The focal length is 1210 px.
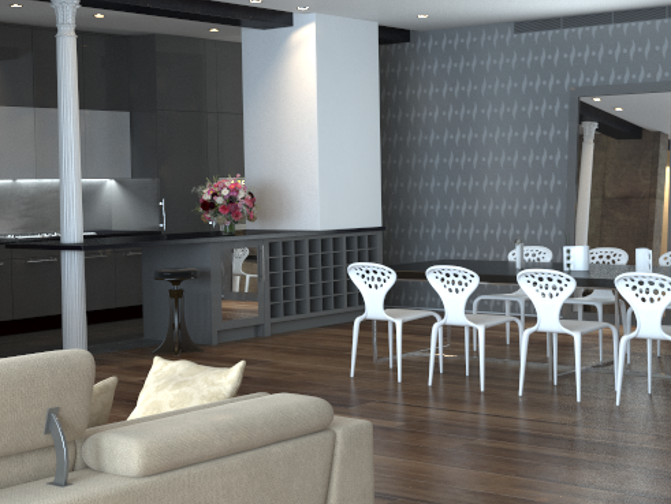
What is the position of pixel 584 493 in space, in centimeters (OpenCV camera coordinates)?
(110, 107, 531)

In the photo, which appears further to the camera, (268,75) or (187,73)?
(187,73)

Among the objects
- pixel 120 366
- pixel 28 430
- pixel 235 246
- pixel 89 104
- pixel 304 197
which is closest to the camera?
pixel 28 430

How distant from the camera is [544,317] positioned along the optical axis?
7604mm

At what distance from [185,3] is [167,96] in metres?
2.55

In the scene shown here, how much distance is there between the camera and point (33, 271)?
11957 mm

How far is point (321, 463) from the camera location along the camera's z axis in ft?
13.0

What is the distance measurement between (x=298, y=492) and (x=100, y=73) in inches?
385

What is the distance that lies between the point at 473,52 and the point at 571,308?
2891 mm

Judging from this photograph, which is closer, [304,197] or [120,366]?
[120,366]

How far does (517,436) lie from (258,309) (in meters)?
4.87

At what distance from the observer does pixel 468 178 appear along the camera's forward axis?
12634mm

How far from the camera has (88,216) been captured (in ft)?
43.9

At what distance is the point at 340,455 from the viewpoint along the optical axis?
4.02 metres

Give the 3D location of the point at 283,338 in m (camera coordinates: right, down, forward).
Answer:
(-0.46, 0.77, 11.03)

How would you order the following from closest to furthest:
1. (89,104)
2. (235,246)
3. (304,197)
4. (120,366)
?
(120,366), (235,246), (304,197), (89,104)

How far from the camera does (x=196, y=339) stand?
1081cm

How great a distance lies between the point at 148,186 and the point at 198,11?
289 centimetres

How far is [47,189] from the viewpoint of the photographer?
42.6 ft

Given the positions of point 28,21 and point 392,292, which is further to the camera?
point 392,292

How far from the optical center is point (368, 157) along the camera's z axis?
39.7ft

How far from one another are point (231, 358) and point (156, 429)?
6299mm

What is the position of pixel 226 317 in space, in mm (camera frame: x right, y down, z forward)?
(-948, 573, 10795)
